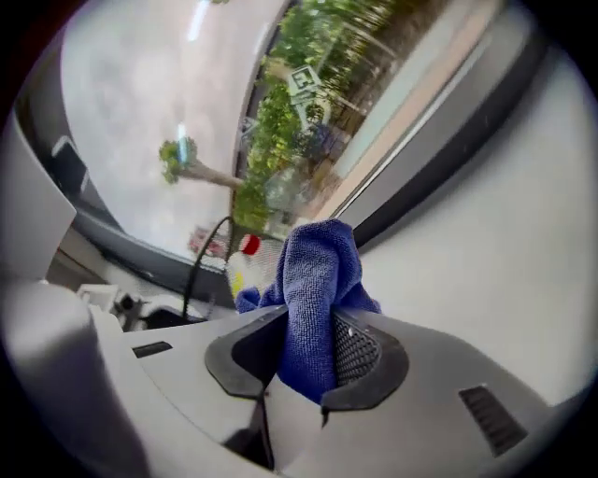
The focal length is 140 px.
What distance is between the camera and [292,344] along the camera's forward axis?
7.7cm

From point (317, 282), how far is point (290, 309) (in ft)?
0.084

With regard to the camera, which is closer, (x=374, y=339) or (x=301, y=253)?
(x=374, y=339)

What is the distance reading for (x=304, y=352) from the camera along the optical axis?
0.073 m

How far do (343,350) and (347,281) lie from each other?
0.048m

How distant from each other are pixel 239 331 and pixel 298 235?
7.1 cm

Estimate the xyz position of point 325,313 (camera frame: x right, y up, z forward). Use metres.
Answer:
(0.015, -0.050, 0.084)

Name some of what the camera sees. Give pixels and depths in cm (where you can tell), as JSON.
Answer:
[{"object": "trees", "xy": [281, 120]}, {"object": "cloth", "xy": [313, 290], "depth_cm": 8.8}]

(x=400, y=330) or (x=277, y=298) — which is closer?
(x=400, y=330)

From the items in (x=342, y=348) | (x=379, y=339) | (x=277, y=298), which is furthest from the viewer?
(x=277, y=298)

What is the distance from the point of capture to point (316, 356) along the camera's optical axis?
71 millimetres

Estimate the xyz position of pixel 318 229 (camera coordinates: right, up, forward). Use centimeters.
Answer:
(1.2, 0.6, 10.3)

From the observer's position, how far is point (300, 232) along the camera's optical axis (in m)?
0.103

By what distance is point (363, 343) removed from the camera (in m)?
0.059

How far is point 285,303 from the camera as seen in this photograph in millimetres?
97

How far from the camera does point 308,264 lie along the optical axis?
0.098 metres

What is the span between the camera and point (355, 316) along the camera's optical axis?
0.077 metres
